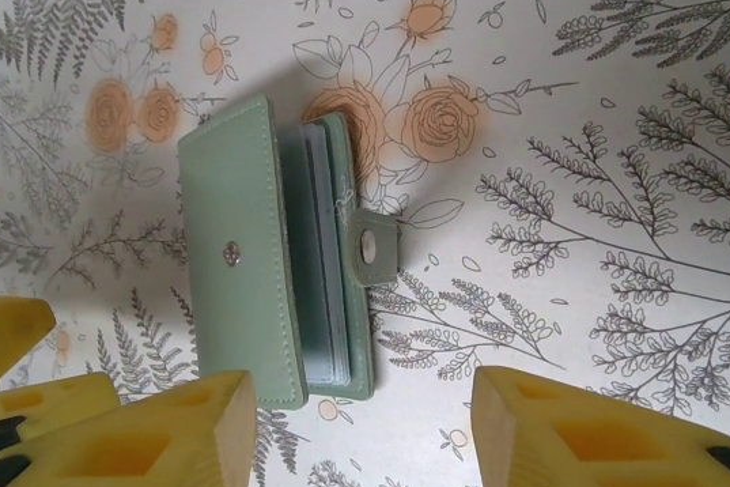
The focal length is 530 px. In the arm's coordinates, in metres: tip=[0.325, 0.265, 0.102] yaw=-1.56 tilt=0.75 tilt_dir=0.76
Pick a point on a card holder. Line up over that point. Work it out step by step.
Card holder: pixel (286, 255)
Spot straight below the gripper: (509, 320)
Gap right in the picture ≈ -0.060 m
Gap up in the picture ≈ 0.022 m
Picture right, in the arm's axes = (cos(yaw), sin(yaw)) = (cos(-1.56), sin(-1.56)) = (0.011, -1.000)
Picture up, in the arm's axes = (-sin(yaw), cos(yaw)) = (1.000, 0.011)
Move = gap right * picture right + gap up * picture up = -0.060 * (0.011, -1.000) + 0.022 * (1.000, 0.011) = (0.021, 0.060) m
Goal = tip + move = (0.325, 0.265) + (0.021, 0.060) = (0.346, 0.325) m
Distance to move = sqrt(0.021^2 + 0.060^2) = 0.064 m
Lined up already (within 0.02 m)? 0.064 >= 0.02, so no
